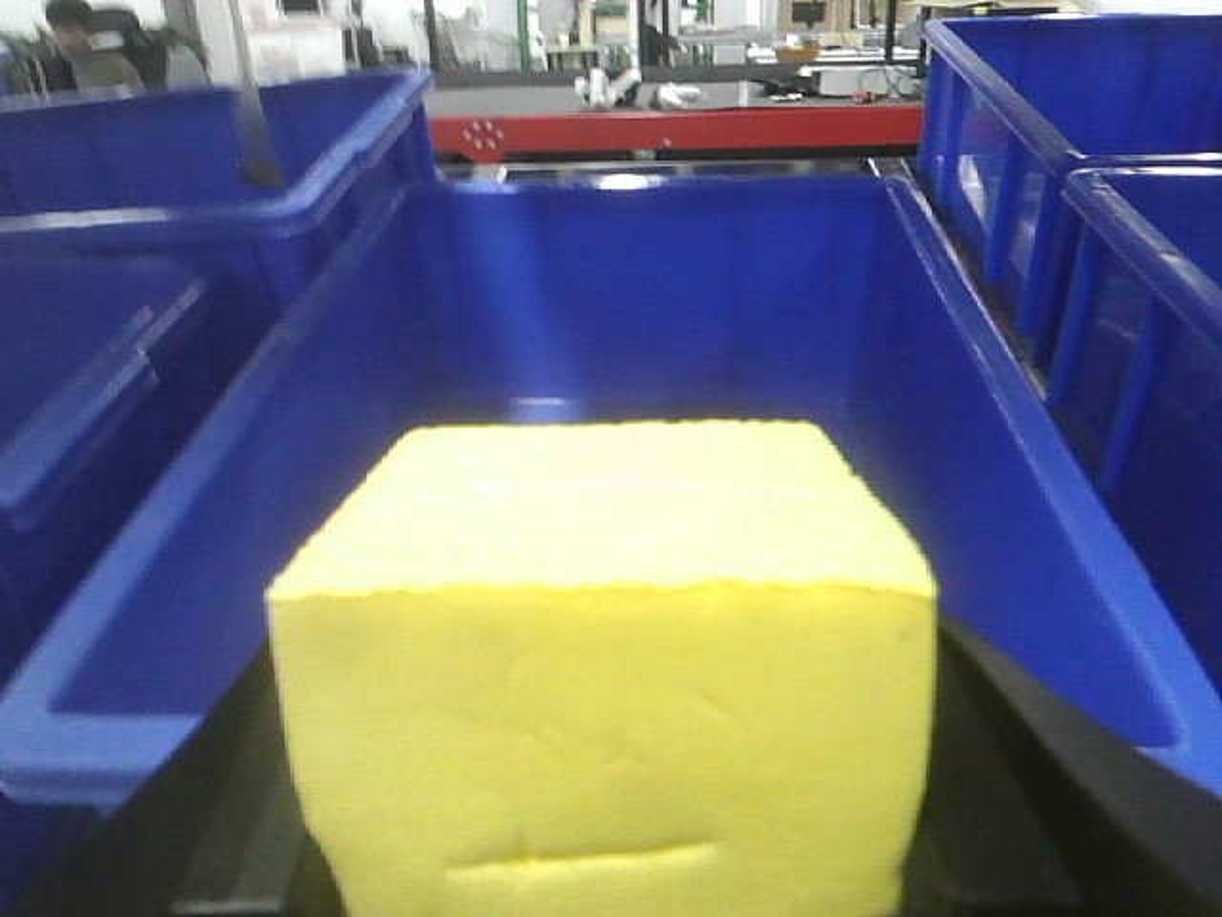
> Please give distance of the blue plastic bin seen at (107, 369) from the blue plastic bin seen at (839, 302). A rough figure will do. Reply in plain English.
I get 47 cm.
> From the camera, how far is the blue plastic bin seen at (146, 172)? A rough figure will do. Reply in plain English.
Roughly 87 cm from the viewpoint.
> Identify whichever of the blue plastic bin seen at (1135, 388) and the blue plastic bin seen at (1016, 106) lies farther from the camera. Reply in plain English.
The farther one is the blue plastic bin seen at (1016, 106).
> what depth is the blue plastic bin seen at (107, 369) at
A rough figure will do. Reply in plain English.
46 cm or so.
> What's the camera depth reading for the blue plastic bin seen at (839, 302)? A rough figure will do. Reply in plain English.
Its depth is about 68 cm.
